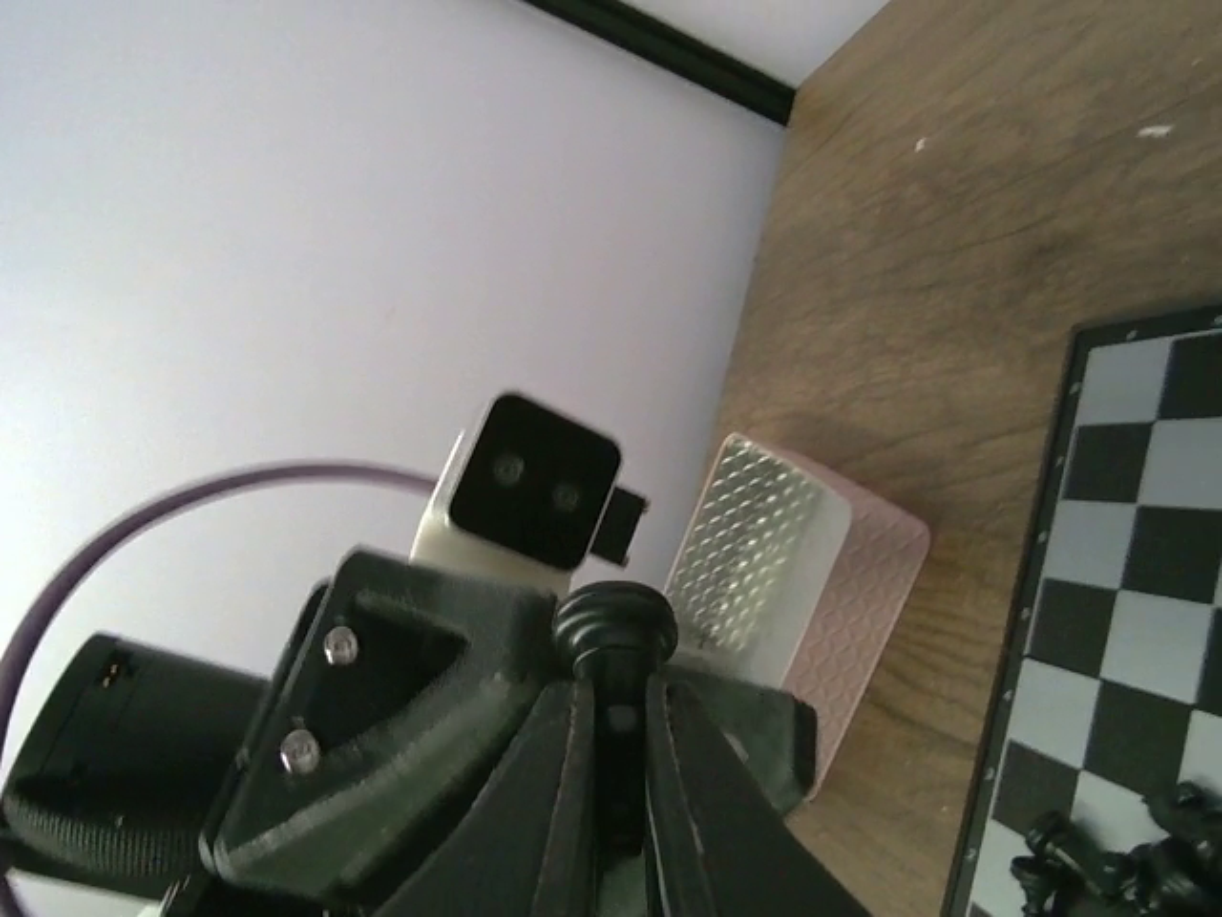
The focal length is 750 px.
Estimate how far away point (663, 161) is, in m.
0.749
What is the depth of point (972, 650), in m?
0.338
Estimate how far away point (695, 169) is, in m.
0.759
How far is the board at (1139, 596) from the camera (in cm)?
26.5
